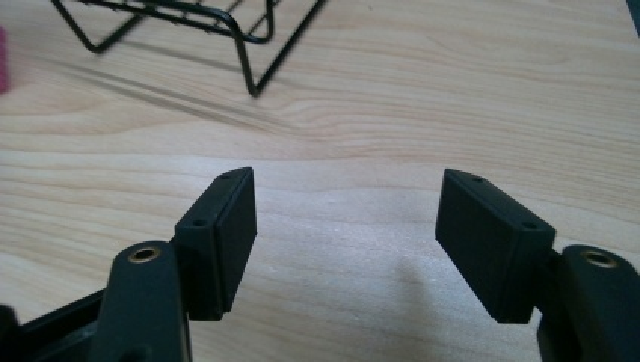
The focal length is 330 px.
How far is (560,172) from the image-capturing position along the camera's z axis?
14.3cm

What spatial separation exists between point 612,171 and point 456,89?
0.253 ft

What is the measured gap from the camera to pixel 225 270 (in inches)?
2.86

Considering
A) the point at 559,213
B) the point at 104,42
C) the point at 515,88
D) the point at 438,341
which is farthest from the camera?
the point at 104,42

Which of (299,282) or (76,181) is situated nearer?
(299,282)

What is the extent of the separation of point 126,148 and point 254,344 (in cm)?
11.0

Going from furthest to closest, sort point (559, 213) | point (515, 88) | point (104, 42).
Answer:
point (104, 42) > point (515, 88) > point (559, 213)

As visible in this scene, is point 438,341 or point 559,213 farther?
point 559,213

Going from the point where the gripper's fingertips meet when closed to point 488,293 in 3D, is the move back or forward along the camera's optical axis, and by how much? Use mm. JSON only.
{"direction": "back", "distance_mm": 35}

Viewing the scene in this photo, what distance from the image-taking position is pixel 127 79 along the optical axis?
0.597 ft

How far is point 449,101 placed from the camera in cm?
16.7

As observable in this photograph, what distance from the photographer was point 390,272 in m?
0.12

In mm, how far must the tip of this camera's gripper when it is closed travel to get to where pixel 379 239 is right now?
26

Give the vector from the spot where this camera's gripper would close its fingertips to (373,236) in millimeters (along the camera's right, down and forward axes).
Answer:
(13, 13, 17)

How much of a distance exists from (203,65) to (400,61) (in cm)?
11.2

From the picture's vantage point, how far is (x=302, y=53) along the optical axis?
0.19 metres

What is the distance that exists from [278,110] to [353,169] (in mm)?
51

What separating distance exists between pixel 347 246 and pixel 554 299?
0.233ft

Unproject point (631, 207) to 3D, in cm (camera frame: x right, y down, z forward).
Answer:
(12.9, 1.0, 13.4)

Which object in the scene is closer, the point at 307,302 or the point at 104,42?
the point at 307,302

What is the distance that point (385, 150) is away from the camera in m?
0.15

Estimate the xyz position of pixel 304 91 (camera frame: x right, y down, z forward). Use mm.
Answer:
(-8, -48, 172)

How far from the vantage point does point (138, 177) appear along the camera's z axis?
146 millimetres

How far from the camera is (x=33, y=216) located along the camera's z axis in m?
0.14

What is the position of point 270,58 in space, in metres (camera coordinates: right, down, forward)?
(-0.027, -0.071, 0.188)

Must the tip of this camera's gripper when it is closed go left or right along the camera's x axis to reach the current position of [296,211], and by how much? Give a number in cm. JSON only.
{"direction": "left", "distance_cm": 1.8}

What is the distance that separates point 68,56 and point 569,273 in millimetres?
255
